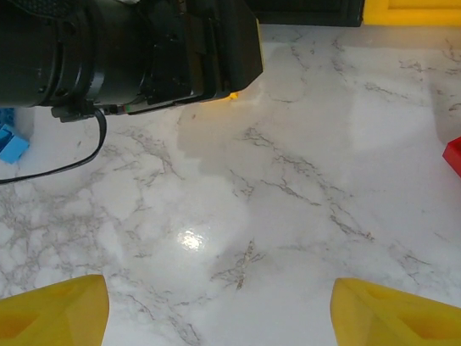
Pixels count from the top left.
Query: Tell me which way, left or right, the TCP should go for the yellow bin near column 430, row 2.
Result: right
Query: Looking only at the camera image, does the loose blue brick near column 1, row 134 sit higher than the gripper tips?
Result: yes
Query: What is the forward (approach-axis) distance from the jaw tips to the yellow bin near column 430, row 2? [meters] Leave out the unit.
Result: 0.169
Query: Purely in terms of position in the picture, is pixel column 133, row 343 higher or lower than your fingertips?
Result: lower
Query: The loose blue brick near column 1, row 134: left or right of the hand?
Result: left
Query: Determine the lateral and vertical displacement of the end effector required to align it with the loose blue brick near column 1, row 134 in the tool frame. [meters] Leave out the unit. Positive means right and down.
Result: (-0.253, 0.054)
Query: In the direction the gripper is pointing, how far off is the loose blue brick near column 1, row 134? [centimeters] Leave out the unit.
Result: 28.8
